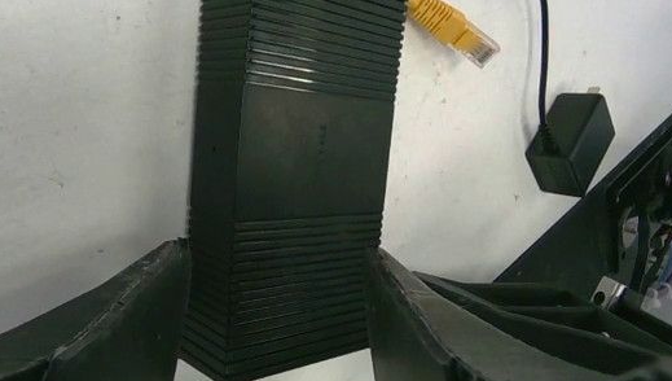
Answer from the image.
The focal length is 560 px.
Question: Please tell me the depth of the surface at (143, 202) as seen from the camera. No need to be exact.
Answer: Roughly 17 cm from the viewpoint.

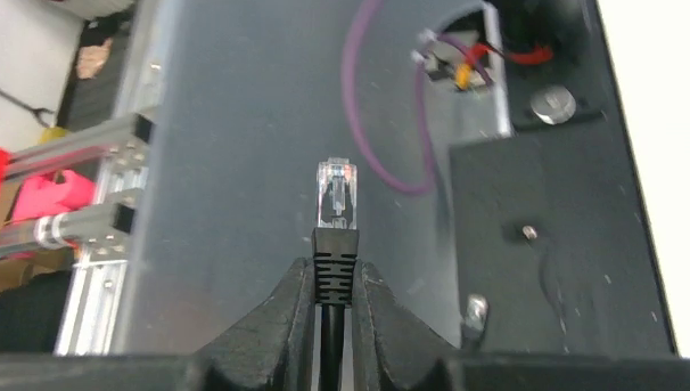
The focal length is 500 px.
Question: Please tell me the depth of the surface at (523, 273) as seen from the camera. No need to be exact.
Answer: Roughly 36 cm from the viewpoint.

